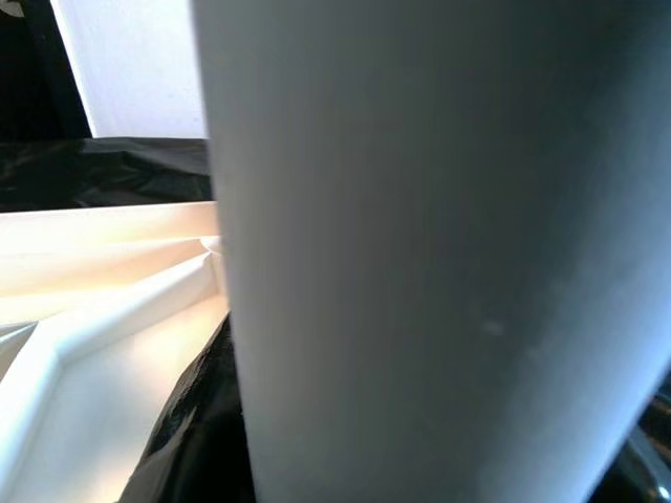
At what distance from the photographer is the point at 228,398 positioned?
0.216 ft

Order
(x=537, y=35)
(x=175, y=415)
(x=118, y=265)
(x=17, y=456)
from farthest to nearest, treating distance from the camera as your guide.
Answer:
(x=118, y=265)
(x=17, y=456)
(x=175, y=415)
(x=537, y=35)

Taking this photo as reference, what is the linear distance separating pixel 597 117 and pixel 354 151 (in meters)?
0.02

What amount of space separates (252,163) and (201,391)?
0.04 metres

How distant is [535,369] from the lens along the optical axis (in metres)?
0.05

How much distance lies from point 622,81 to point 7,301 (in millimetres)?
306

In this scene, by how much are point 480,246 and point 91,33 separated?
614 mm

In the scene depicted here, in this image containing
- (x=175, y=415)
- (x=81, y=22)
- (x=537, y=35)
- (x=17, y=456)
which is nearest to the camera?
(x=537, y=35)

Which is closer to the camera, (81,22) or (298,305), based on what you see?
(298,305)

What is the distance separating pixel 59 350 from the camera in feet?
0.75

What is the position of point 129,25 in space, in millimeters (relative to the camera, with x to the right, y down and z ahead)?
(-251, -269, 509)

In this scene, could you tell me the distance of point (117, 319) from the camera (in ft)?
0.82

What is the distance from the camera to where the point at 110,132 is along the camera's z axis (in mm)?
556

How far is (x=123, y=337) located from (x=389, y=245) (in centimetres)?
24.9

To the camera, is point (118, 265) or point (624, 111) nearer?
point (624, 111)

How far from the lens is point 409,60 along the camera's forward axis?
0.04 meters

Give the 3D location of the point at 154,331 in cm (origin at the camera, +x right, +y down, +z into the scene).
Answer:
(-11.1, 5.1, 25.7)

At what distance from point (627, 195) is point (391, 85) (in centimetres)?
2.7

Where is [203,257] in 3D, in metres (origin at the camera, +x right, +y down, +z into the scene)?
(-0.089, 0.007, 0.284)

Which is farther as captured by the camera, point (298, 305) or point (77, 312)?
point (77, 312)

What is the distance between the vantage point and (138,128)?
0.56m

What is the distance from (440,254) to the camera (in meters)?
0.05

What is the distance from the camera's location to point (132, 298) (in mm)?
258
